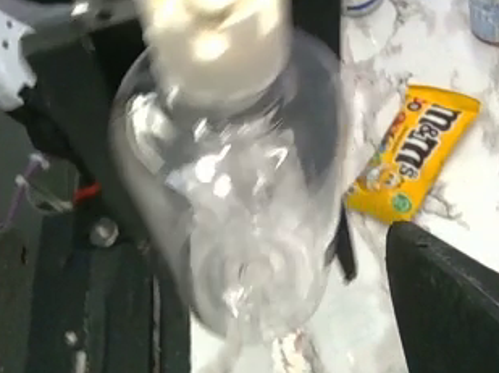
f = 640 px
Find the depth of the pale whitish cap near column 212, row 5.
Around 13.3 cm.
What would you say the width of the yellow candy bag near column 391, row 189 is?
Roughly 5.1 cm.
